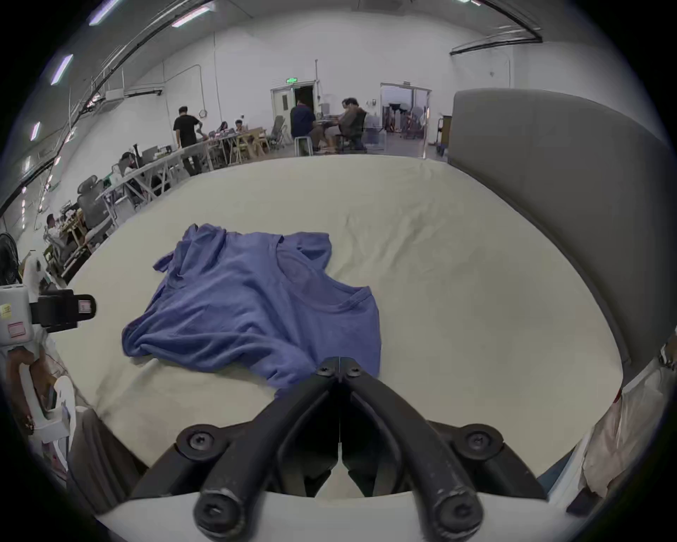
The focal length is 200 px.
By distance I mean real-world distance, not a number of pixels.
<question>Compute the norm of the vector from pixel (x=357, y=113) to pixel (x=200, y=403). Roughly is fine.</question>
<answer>Roughly 4.4 m</answer>
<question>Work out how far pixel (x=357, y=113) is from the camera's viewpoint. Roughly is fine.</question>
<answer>Roughly 3.1 m</answer>
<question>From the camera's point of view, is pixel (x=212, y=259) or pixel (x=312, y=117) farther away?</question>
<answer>Pixel (x=312, y=117)</answer>
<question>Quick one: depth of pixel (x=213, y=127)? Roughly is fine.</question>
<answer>Roughly 5.0 m</answer>
